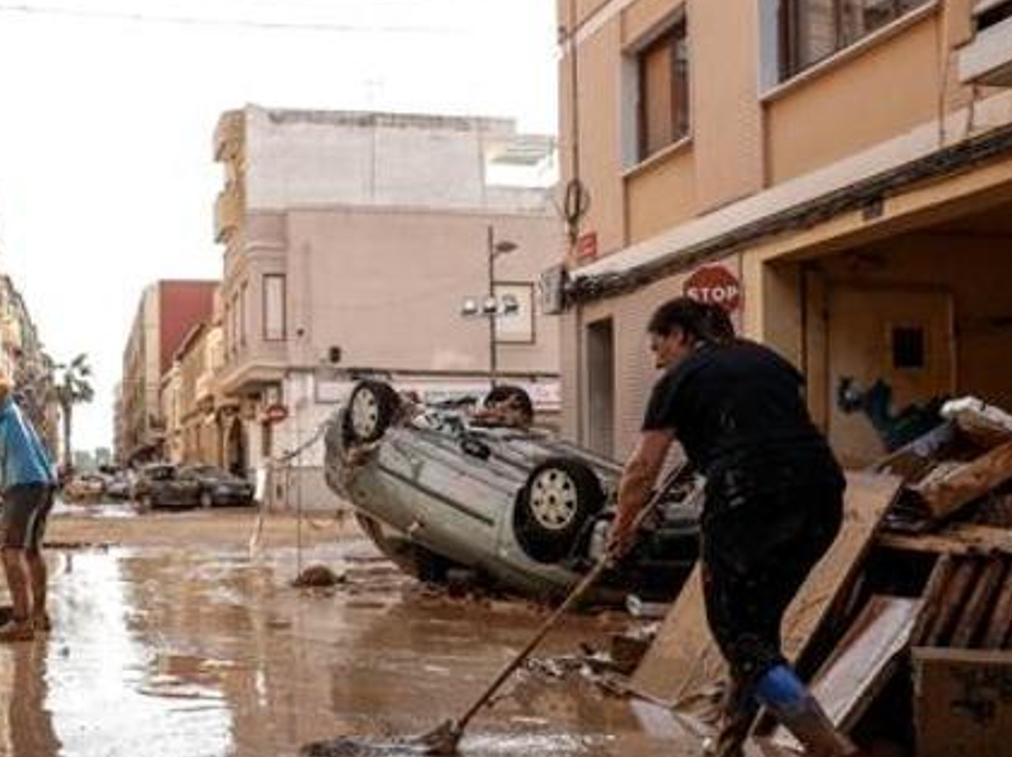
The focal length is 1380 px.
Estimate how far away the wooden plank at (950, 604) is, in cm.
574.2
